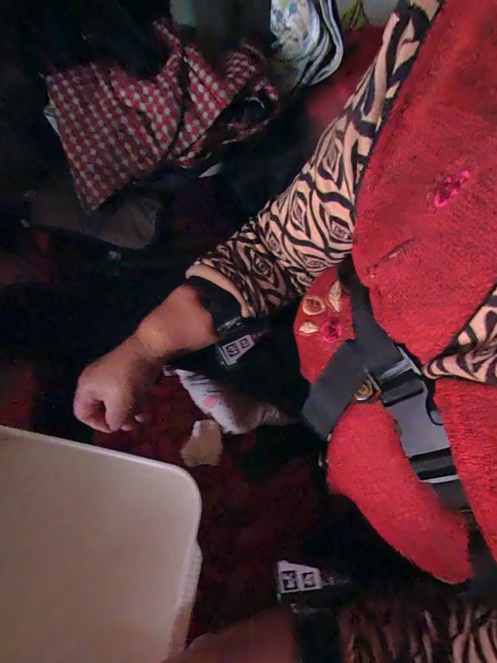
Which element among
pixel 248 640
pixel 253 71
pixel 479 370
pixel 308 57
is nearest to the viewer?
pixel 479 370

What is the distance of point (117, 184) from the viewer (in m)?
0.51

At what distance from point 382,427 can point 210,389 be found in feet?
0.80

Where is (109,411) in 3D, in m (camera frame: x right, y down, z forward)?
(-0.151, 0.087, 0.309)

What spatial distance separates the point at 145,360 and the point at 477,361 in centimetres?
28.0

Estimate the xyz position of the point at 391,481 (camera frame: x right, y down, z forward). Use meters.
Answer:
(0.101, 0.105, 0.200)

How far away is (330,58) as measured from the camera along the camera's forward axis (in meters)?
0.54

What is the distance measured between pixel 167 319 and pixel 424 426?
0.817 feet

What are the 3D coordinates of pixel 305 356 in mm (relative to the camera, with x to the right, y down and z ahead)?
(57, 25, 286)

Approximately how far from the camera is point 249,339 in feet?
1.06

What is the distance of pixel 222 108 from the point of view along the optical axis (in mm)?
465

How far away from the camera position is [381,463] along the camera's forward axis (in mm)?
206

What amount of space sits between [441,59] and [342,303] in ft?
0.51

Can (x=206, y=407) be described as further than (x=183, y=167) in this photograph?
No

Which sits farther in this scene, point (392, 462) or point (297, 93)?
point (297, 93)

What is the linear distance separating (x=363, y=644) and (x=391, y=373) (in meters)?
0.20

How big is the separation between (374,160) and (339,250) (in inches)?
3.96

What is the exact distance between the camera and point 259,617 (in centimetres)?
26.0

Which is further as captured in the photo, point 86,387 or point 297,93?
point 297,93

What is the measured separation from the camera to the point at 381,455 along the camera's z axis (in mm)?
208

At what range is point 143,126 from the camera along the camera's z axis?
0.49 m

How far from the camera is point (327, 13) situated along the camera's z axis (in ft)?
1.64

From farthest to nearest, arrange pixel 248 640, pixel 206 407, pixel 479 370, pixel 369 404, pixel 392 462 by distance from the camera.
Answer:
pixel 206 407 → pixel 248 640 → pixel 369 404 → pixel 392 462 → pixel 479 370
